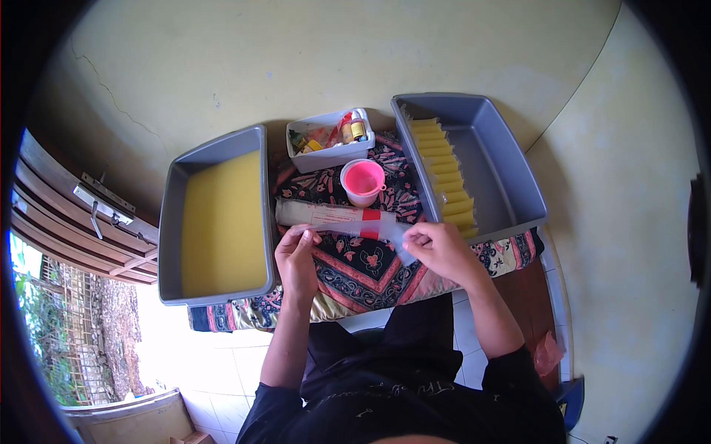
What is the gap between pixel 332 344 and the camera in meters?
0.567

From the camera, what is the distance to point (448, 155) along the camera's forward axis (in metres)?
0.513

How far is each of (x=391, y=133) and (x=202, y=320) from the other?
0.697 m

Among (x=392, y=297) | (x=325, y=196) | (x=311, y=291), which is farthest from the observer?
(x=325, y=196)

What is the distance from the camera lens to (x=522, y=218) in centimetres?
47.4

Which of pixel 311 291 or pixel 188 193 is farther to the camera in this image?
pixel 188 193

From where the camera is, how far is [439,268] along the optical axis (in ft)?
0.997

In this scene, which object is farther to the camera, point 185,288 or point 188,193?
point 188,193

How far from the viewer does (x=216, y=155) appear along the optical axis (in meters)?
0.472

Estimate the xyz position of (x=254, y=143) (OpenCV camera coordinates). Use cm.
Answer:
(-25.0, -20.8, 47.4)

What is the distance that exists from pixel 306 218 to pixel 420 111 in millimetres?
408

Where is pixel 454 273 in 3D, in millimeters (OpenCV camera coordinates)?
(134, 60, 297)

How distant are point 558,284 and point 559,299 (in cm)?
7.8

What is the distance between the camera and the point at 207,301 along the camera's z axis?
1.091ft

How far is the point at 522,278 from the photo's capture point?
82.0cm

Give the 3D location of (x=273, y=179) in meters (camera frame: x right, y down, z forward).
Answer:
(-0.218, -0.131, 0.542)

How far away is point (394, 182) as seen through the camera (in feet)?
1.762

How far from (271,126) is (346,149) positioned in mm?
202

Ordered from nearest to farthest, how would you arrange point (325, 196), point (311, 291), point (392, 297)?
1. point (311, 291)
2. point (392, 297)
3. point (325, 196)

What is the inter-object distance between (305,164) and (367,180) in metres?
0.151

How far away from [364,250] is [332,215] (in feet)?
0.332

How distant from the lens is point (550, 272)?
81.4cm
